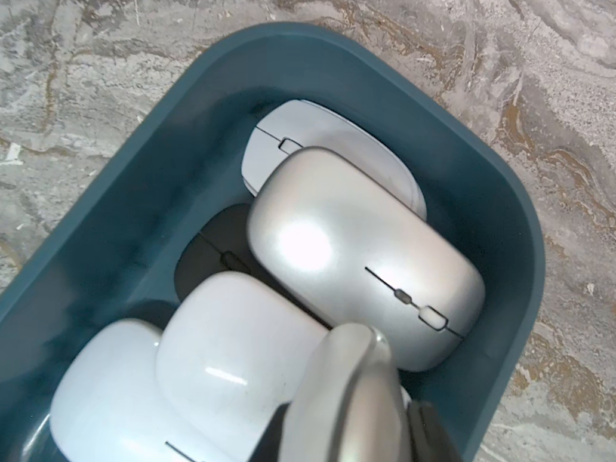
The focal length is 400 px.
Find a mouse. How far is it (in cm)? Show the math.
Pixel: (351, 252)
Opposite edges: (266, 182), (459, 343)
Apparent size = sqrt((459 - 266)^2 + (343 - 182)^2) = 251 px
True size ≈ 11.0 cm
Distance from the camera = focal length * true size / apparent size = 400 * 11.0 / 251 = 17.5 cm
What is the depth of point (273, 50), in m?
0.169
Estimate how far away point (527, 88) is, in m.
0.260
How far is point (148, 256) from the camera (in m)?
0.193
